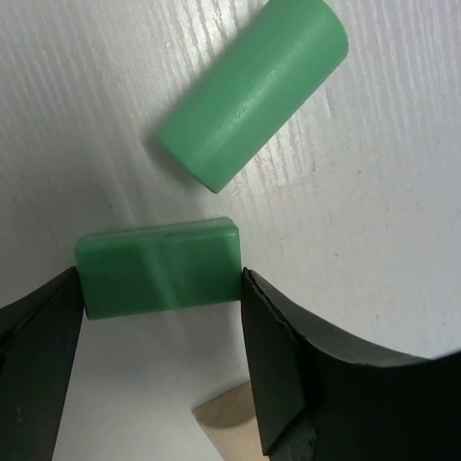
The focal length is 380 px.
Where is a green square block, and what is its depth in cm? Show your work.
Location: (177, 266)
Edges: (81, 279), (240, 257)
Size in pixels = √((240 - 81)² + (279 - 257)²) = 161 px
Physical size ≈ 5.9 cm
Distance = focal length · physical size / size in pixels = 380 · 5.9 / 161 = 13.9 cm
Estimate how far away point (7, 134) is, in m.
0.132
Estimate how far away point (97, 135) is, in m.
0.134
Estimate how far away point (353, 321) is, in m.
0.168
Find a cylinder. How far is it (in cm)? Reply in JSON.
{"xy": [292, 45], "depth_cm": 10.5}
